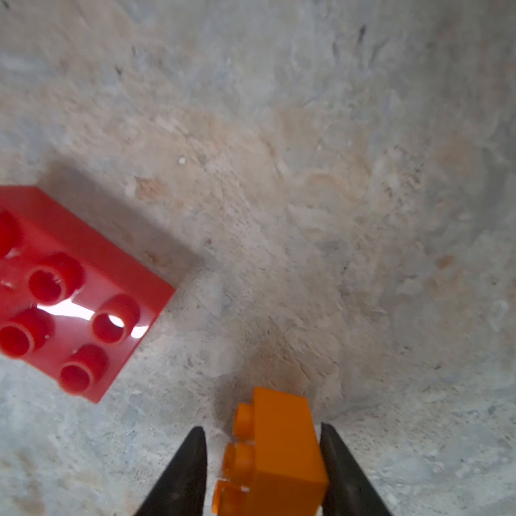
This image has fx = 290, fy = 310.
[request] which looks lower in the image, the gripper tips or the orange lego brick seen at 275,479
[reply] the orange lego brick seen at 275,479
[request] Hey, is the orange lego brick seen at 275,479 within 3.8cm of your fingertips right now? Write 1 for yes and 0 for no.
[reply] 1
